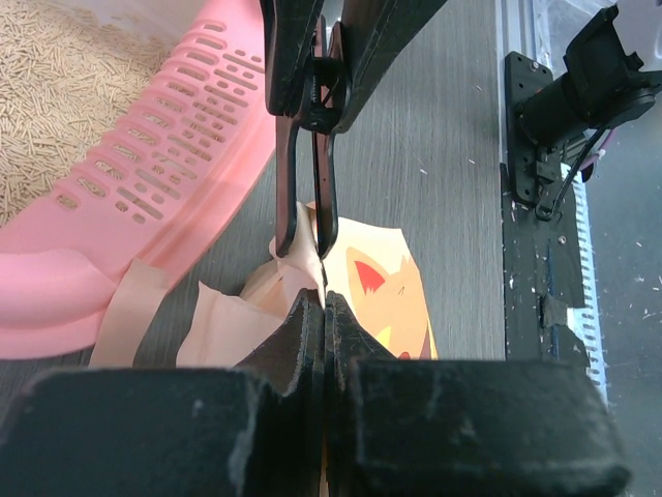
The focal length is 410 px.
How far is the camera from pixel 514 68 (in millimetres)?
477

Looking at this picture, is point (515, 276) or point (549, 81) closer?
point (515, 276)

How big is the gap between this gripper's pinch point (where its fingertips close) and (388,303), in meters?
0.06

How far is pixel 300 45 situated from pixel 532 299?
372 mm

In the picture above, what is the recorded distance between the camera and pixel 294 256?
0.14 m

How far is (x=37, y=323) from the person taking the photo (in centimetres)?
16.6

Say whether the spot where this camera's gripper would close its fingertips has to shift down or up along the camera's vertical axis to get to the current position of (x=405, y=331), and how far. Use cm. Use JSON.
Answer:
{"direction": "down", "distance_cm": 2.4}

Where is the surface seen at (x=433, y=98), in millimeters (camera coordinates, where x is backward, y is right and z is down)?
(-424, 107, -159)

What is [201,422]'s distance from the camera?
3.2cm

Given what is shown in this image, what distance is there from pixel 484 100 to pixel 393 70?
0.12 m

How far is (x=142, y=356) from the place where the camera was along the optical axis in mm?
258

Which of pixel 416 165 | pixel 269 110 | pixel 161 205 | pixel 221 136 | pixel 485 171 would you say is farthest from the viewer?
pixel 485 171

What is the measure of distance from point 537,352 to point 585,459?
404mm

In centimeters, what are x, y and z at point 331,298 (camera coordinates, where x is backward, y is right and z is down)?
(-13.2, 0.0, 1.6)

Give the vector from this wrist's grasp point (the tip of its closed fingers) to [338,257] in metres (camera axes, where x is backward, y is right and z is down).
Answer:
(-0.014, 0.006, -0.016)

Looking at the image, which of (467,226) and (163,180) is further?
(467,226)

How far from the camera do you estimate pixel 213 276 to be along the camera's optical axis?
28.8 centimetres

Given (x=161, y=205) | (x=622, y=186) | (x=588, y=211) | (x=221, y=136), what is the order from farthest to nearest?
(x=622, y=186) → (x=588, y=211) → (x=221, y=136) → (x=161, y=205)

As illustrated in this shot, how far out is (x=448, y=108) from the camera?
0.43 metres

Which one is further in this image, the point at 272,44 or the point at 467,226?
the point at 467,226

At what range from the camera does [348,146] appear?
0.36 meters

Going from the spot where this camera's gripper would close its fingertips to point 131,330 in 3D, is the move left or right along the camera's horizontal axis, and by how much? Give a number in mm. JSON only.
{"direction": "left", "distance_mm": 87}

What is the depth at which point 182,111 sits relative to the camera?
0.21 meters

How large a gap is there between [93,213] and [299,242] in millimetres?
110

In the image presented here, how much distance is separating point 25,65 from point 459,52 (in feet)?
1.36

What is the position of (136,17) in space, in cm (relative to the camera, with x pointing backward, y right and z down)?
(-31.4, -15.3, -18.2)

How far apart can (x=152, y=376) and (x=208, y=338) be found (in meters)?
0.15
